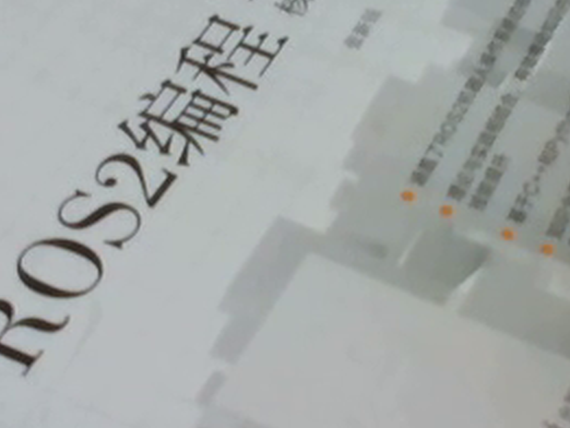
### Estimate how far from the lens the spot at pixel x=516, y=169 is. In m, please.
0.274 m

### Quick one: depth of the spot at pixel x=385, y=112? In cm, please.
28.5 cm

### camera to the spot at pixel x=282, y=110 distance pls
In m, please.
0.286 m

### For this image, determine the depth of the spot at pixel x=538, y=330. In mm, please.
249 mm

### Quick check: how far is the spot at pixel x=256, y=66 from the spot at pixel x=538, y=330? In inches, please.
3.6 in

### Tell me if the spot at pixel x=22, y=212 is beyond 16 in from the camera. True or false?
false

